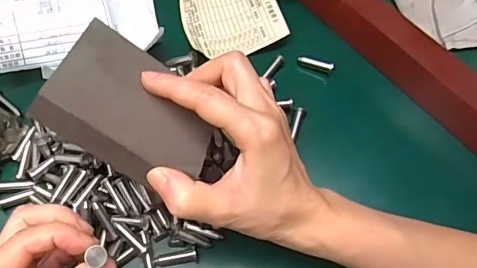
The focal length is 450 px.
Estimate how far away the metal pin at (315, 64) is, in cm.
38.8
